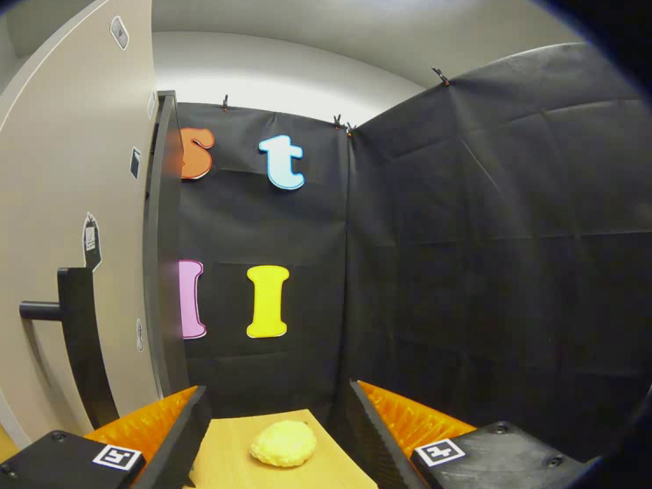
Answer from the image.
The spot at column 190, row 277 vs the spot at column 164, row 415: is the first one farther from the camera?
yes
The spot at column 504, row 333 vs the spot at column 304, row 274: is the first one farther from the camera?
no
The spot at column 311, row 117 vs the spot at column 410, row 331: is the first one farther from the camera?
yes
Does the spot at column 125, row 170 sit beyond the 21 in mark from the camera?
no
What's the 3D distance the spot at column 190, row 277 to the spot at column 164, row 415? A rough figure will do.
41 in
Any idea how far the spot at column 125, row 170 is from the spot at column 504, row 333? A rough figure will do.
36 in
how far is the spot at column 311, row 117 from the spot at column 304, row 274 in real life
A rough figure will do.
39 in
